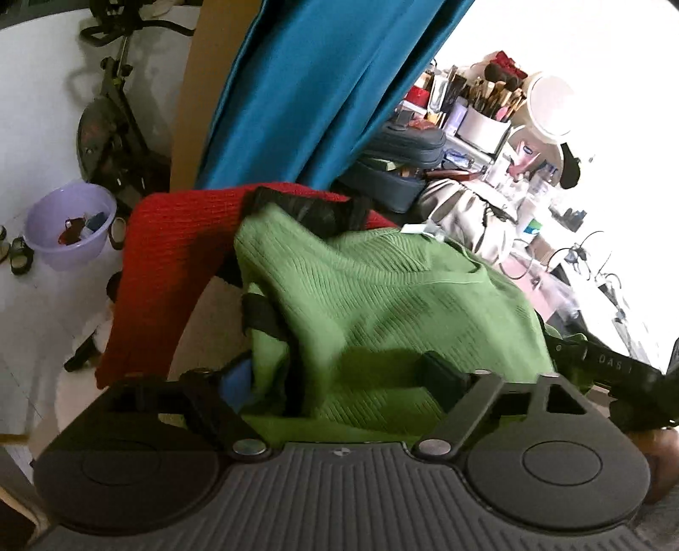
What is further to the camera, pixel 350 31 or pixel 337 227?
pixel 350 31

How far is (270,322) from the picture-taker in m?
0.15

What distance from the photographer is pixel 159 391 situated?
0.267ft

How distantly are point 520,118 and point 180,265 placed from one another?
0.86 metres

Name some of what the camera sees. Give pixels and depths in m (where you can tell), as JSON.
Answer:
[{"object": "teal curtain", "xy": [313, 85], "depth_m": 0.335}, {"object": "black strap", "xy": [262, 315], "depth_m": 0.149}, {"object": "exercise bike", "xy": [114, 127], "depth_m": 0.869}, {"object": "red knit", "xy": [169, 262], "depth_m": 0.210}, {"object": "lilac tub", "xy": [72, 224], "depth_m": 0.991}, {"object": "pale floor", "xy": [44, 311]}]

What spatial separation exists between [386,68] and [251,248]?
34.5 centimetres

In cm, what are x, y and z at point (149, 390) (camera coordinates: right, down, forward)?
(-5.8, 3.3, 8.0)

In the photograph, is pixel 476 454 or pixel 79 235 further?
pixel 79 235

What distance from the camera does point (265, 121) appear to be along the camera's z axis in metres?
0.36

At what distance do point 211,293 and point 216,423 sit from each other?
0.15 m

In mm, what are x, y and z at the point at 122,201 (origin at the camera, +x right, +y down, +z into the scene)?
(-917, -346, 1083)

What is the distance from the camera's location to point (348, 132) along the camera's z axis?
1.393 feet

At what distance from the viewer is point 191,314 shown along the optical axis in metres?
0.21

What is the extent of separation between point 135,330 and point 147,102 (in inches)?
56.73

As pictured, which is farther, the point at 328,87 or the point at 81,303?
the point at 81,303

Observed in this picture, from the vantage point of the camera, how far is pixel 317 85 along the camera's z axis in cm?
33.7

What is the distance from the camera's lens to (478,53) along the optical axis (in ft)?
2.23

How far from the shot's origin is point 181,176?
53.4 cm
